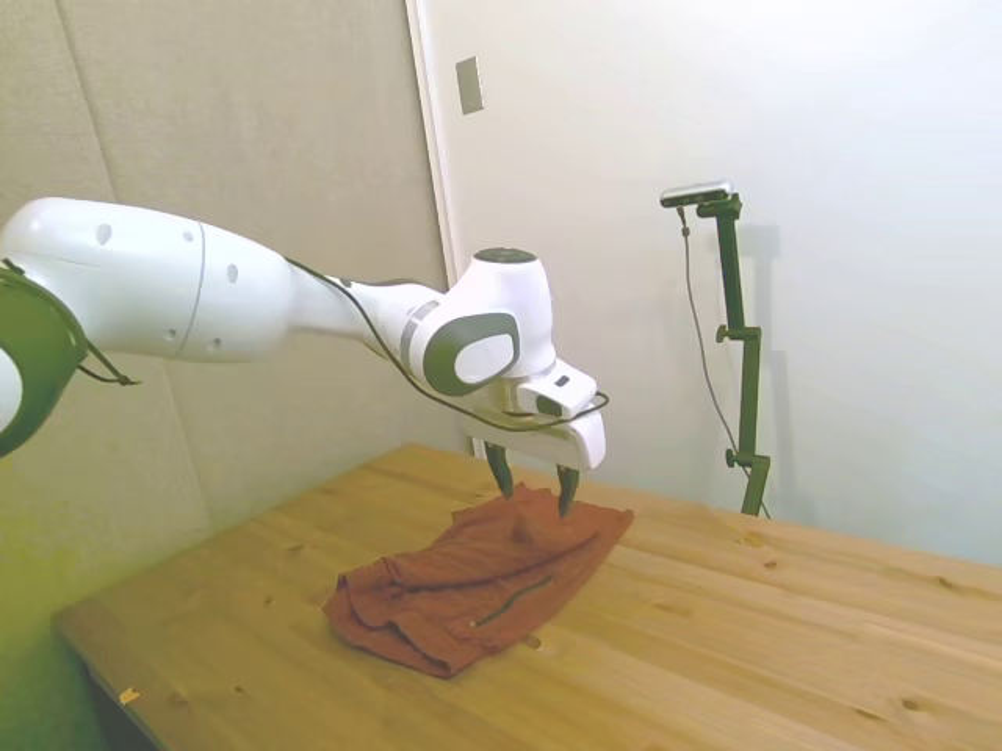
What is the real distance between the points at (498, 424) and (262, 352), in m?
0.341
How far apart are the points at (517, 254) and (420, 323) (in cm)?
12.4
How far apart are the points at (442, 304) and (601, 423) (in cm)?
23.1
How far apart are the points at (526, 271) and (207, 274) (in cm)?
30.6
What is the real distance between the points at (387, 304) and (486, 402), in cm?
17.9
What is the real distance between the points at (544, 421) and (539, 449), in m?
0.043
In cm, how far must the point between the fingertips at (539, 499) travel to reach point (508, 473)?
5.5
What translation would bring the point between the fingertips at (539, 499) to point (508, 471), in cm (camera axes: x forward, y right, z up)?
-0.1, -4.2, 3.8
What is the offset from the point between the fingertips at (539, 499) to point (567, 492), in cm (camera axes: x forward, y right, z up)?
-5.9, 3.1, 2.2
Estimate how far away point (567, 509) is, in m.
0.778
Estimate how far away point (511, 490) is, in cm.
83.1
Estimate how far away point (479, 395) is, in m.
0.758
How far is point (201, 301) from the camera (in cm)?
43.9
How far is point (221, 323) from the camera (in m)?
0.446
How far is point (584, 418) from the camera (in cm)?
68.0
